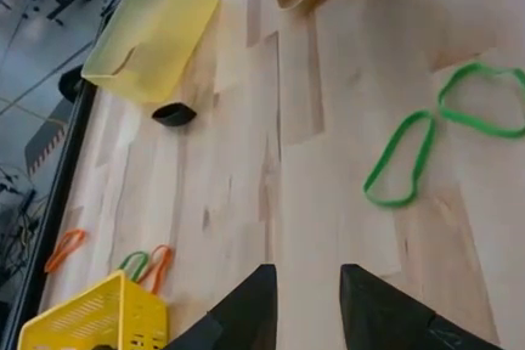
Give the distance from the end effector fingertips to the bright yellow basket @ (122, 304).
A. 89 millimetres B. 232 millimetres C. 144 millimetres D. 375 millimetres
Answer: B
